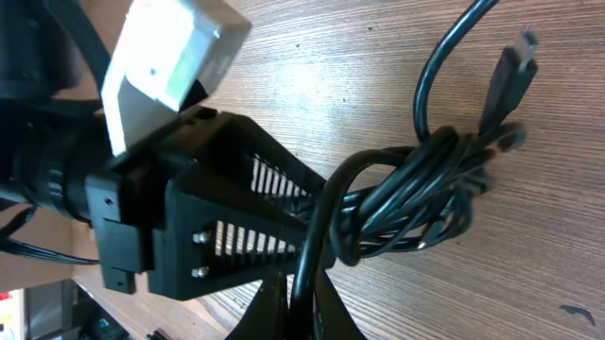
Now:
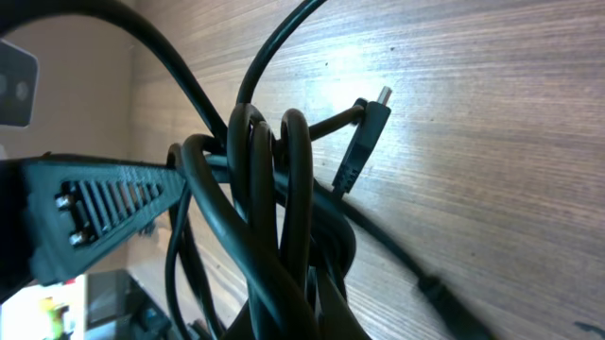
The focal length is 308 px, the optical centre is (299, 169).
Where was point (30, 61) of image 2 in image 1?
moved
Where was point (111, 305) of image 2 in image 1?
[56, 318]
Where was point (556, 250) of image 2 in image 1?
[542, 234]
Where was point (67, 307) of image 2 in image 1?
[2, 326]
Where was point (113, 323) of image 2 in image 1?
[59, 338]
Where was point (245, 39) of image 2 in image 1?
hidden
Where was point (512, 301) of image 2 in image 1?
[499, 288]
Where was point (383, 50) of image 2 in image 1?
[360, 30]
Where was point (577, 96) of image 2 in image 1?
[561, 76]
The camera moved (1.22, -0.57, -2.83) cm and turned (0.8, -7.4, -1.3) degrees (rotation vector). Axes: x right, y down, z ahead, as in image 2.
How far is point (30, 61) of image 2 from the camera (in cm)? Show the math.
Same point in image 1: it moved, so can't triangulate
Depth by eye ≈ 17.0 cm
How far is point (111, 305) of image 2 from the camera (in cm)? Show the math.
Same point in image 1: (56, 318)
Lens distortion: small
With the camera's turn undone = (56, 318) rotated by (-0.8, 7.4, 1.3) degrees = (111, 305)
Disparity in x = 111 − 111 = 0 px, too small to triangulate
Depth by eye ≈ 215.2 cm
